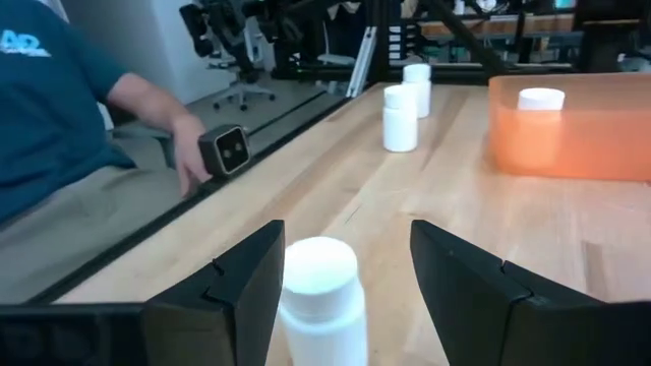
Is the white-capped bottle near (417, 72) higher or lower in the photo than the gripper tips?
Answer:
higher
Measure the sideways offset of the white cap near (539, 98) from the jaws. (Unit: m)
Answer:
0.185 m to the right
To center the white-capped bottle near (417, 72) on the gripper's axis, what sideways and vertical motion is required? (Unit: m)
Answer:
0.118 m to the right, then 0.035 m up
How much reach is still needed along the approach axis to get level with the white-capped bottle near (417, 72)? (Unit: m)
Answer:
0.378 m
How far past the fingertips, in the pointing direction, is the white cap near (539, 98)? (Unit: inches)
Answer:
8.3 in
